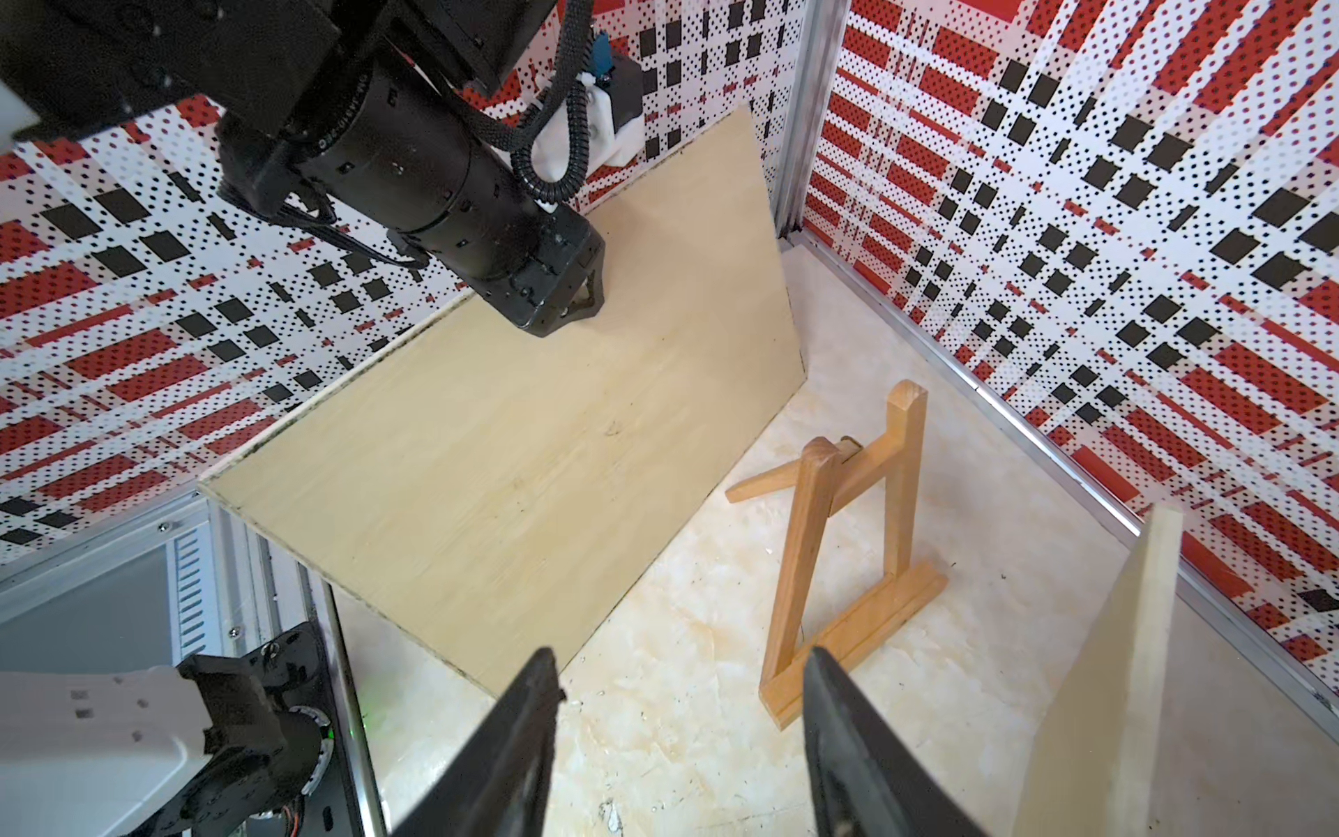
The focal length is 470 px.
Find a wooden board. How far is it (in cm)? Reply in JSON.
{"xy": [481, 483], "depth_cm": 31.6}
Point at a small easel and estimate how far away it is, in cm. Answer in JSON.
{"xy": [834, 472], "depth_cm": 27.9}
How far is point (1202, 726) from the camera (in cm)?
40.6
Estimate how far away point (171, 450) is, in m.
0.487
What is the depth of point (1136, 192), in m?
0.402
